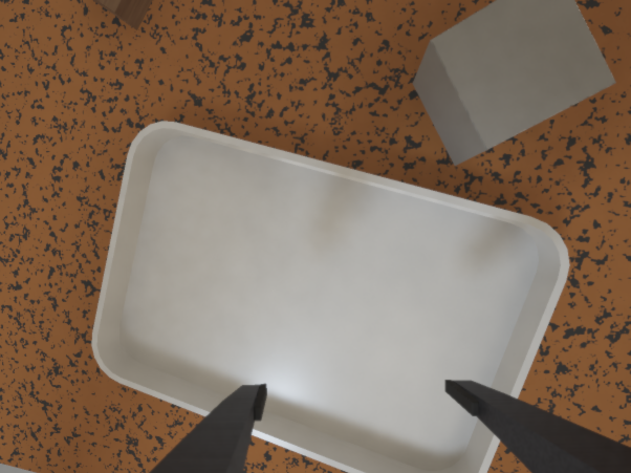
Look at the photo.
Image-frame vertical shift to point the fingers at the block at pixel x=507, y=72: Up.
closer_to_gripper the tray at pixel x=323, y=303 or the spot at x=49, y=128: The tray.
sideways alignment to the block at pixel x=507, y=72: 56 mm to the right.
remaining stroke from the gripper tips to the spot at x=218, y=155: 62 mm.
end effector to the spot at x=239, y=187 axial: 63 mm.
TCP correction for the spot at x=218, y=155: 67 mm to the left / 108 mm up.
